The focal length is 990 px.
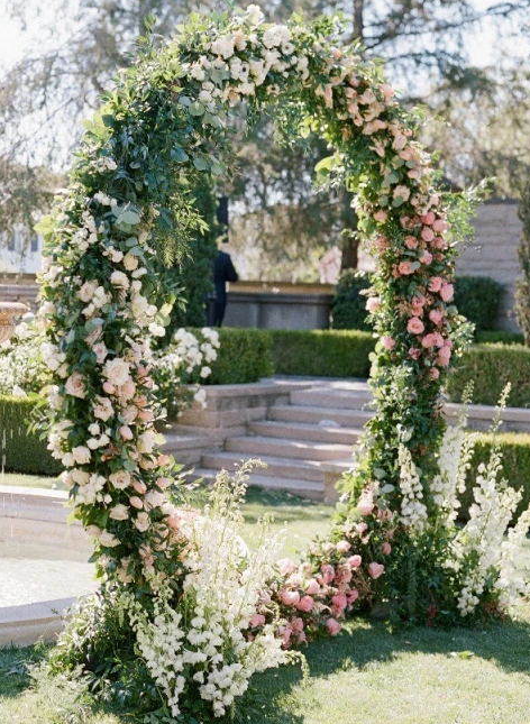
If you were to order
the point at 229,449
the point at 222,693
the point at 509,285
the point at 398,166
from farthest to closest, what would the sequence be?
1. the point at 509,285
2. the point at 229,449
3. the point at 398,166
4. the point at 222,693

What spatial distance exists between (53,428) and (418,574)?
232cm

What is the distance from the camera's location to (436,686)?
429 centimetres

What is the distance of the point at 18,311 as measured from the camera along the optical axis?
4634 millimetres

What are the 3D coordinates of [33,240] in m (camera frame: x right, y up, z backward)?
(-4.26, 2.23, -18.15)

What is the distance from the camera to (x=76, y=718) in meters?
3.64

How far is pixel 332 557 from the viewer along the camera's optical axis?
5128 mm

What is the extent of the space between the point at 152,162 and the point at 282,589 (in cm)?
213

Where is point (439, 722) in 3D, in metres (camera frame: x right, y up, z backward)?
(0.68, -1.40, -3.89)

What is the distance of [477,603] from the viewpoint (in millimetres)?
5182

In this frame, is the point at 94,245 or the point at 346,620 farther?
the point at 346,620

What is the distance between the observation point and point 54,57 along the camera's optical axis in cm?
1674

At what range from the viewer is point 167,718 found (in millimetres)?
3689

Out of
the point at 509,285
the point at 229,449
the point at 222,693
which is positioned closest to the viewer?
the point at 222,693

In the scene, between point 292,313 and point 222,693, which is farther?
point 292,313

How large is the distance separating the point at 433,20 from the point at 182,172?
47.1 feet

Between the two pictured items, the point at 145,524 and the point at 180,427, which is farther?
the point at 180,427

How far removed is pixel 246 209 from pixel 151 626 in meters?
14.5

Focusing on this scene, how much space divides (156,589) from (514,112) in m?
15.3

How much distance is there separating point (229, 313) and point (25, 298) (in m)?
4.75

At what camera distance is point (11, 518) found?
20.7 feet

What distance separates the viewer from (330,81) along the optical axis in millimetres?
4747

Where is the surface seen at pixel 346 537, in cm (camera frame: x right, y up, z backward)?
(43, -93, -530)
